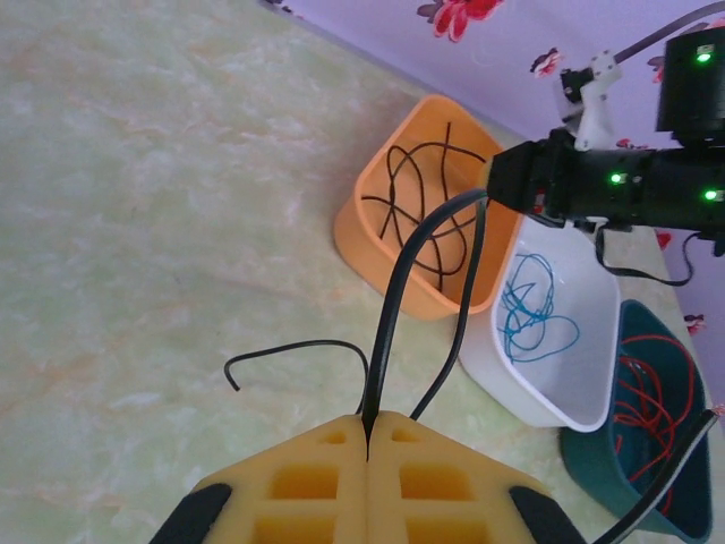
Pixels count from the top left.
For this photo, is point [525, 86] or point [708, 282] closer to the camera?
point [525, 86]

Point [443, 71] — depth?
0.62 m

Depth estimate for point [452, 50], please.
0.59 m

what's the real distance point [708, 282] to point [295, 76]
0.79 m

